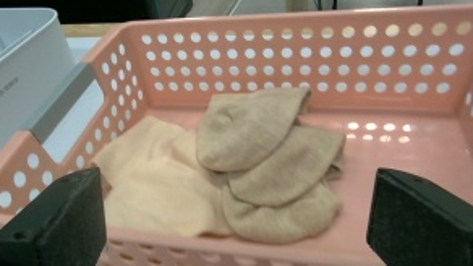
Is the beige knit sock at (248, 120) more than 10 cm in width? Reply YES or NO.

NO.

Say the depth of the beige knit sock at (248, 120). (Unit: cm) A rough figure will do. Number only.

24

